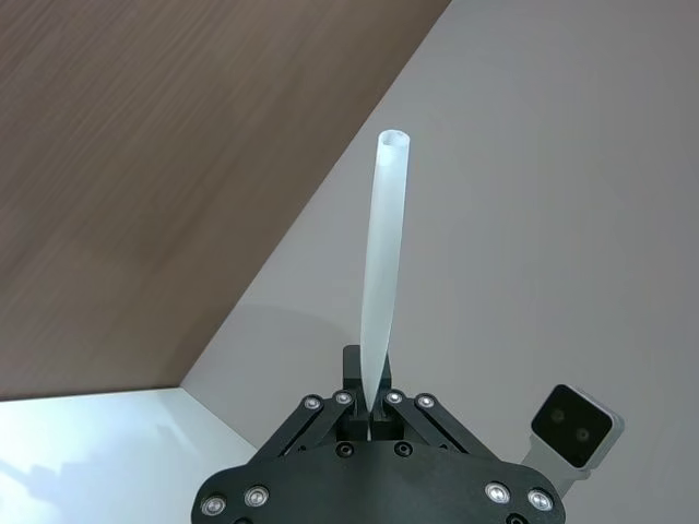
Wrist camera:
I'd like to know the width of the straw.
0.5 in.
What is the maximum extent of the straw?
4.0 in.
